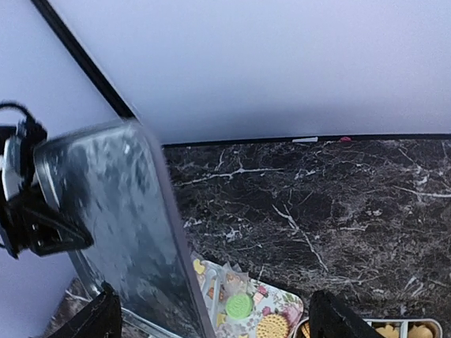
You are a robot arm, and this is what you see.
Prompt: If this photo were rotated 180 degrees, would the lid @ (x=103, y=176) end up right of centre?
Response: yes

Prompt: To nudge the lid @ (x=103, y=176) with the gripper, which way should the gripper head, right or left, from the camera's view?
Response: left

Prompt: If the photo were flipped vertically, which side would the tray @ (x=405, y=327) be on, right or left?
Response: right

